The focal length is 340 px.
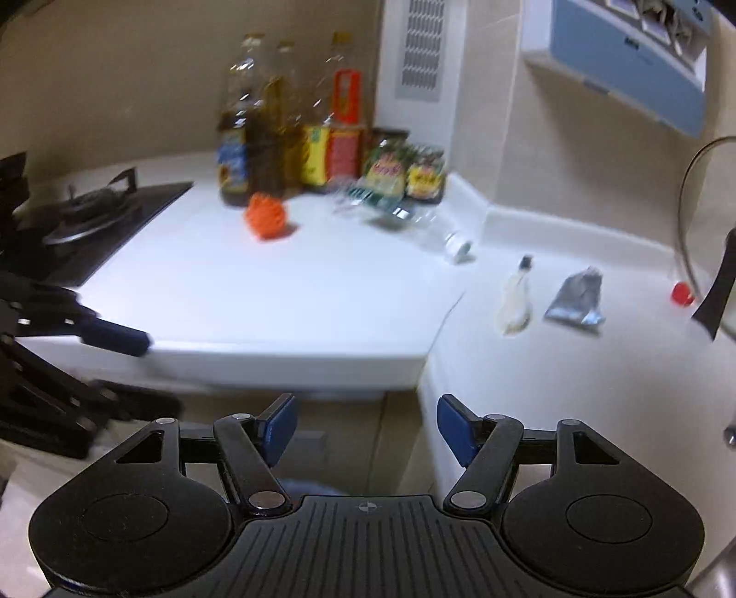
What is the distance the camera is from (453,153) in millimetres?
538

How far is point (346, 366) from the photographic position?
0.253 m

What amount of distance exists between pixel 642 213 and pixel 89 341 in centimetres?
69.3

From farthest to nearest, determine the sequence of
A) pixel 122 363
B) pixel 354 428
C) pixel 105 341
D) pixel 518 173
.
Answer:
pixel 518 173 → pixel 354 428 → pixel 122 363 → pixel 105 341

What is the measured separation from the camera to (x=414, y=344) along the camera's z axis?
0.262 meters

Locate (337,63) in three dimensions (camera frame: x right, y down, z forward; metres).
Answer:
(-0.039, -0.394, 0.432)

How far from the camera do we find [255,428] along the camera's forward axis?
0.309ft

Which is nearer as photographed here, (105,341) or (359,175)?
(105,341)

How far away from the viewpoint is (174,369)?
0.806 ft

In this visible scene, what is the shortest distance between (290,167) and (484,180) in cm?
31.5

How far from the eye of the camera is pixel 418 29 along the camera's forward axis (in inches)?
16.97

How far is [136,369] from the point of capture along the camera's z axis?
24.3cm

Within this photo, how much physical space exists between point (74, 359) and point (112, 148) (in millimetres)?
685

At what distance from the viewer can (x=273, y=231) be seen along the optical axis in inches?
15.76

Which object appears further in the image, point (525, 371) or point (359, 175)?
point (359, 175)

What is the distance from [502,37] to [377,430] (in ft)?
1.675

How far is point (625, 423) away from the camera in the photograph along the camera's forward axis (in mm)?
201

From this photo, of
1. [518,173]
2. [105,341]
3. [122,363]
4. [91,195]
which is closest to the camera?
[105,341]

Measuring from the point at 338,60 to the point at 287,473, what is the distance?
59.3 cm

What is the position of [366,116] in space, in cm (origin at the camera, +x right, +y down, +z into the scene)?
(0.7, -33.9, 51.6)

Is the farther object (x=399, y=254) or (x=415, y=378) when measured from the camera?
(x=399, y=254)

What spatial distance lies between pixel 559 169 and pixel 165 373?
1.645ft

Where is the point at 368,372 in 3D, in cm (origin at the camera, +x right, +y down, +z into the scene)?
(0.5, 4.2, 25.7)
